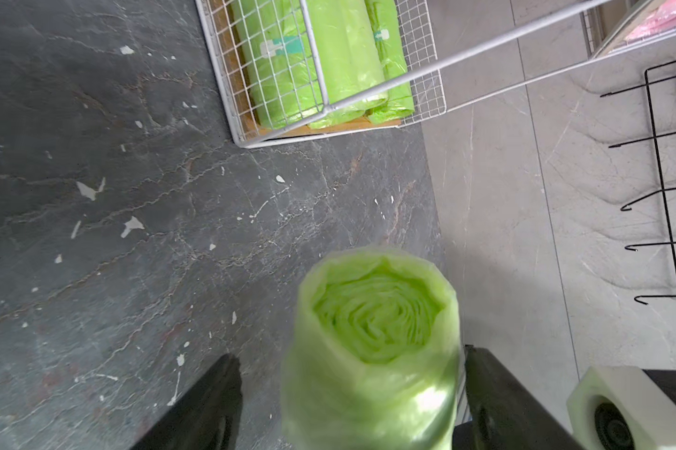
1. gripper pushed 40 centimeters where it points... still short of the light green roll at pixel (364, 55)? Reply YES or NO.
NO
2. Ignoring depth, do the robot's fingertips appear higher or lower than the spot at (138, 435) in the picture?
Higher
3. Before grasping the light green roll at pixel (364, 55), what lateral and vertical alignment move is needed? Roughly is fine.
Right 1 centimeter / up 6 centimeters
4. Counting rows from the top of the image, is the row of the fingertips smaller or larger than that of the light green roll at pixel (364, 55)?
Larger
